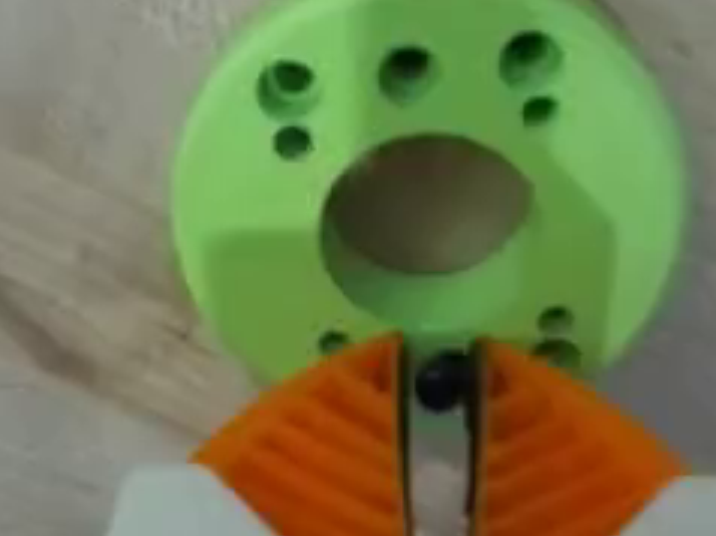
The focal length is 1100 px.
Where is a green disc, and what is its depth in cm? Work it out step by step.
Location: (440, 43)
Edges: (174, 167), (680, 157)
Size in pixels = √((680 - 174)² + (167 - 157)²) = 506 px
Actual size ≈ 8.2 cm
Distance = focal length × actual size / size in pixels = 1100 × 8.2 / 506 = 17.8 cm
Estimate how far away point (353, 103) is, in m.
0.17
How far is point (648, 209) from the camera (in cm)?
18.3
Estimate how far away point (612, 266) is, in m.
0.19
